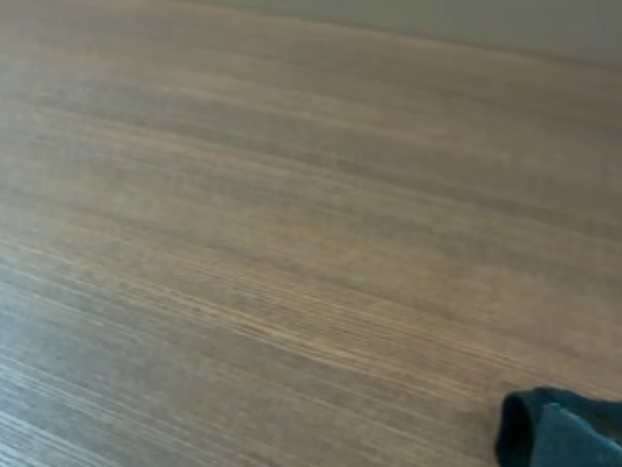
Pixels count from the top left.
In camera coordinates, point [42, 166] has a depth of 41.8 cm.
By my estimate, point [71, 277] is 34.4 cm from the camera.
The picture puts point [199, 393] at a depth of 29.7 cm.
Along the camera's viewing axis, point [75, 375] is 29.8 cm out.
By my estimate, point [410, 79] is 53.8 cm from the camera.
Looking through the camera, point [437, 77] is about 54.3 cm away.
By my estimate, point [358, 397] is 30.4 cm from the camera.
